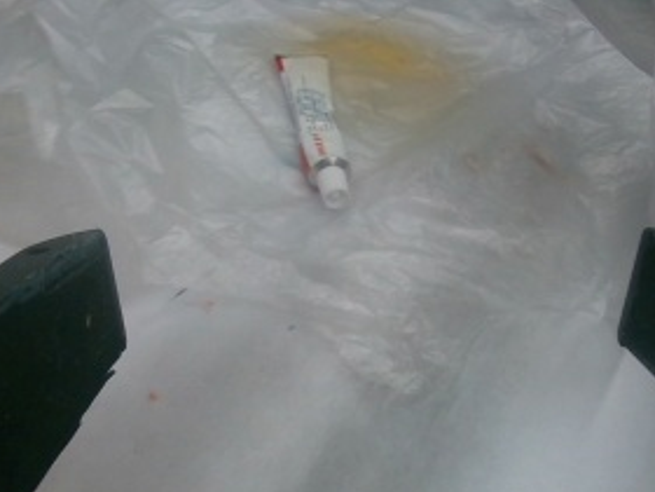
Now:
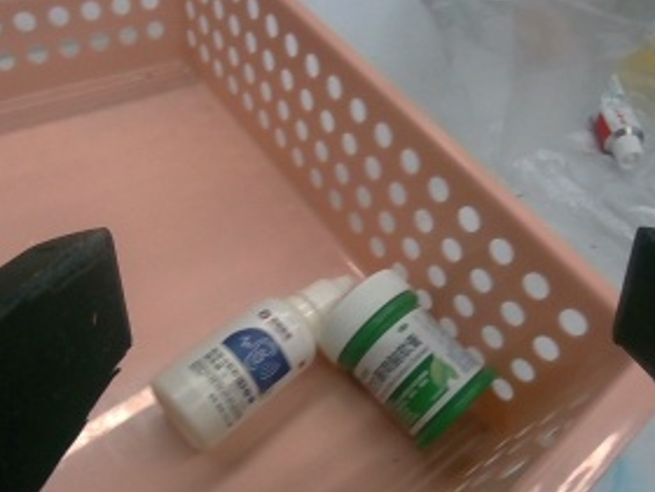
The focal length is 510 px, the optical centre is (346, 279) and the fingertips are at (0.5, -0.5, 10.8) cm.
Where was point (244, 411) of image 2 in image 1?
out of view
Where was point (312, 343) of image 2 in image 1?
out of view
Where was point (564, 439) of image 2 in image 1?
out of view
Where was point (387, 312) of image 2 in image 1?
out of view
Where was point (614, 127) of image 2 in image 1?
[312, 160]
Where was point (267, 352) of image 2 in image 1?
out of view
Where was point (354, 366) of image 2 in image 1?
out of view
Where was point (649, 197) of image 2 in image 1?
[367, 238]
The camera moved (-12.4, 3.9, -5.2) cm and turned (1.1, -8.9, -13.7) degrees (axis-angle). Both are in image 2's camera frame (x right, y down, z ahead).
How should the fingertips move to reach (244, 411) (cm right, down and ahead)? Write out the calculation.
In image 1: out of view, so can't triangulate
Depth by eye: about 17.1 cm
Right of the camera = (x - centre x) * depth / focal length = (244 - 346) * 17.1 / 510 = -3.4 cm
Down from the camera = (y - centre y) * depth / focal length = (411 - 279) * 17.1 / 510 = 4.4 cm
Offset = (right, down, depth) - fingertips = (-3.4, 4.4, 17.1) - (0.5, -0.5, 10.8) = (-3.9, 4.9, 6.3) cm
Between the fingers? no
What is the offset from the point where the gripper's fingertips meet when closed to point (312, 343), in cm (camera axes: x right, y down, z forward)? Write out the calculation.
In image 1: out of view, so can't triangulate
Depth by eye: about 18.6 cm
Right of the camera = (x - centre x) * depth / focal length = (312 - 346) * 18.6 / 510 = -1.2 cm
Down from the camera = (y - centre y) * depth / focal length = (343 - 279) * 18.6 / 510 = 2.3 cm
Offset = (right, down, depth) - fingertips = (-1.2, 2.3, 18.6) - (0.5, -0.5, 10.8) = (-1.7, 2.8, 7.8) cm
Between the fingers? no
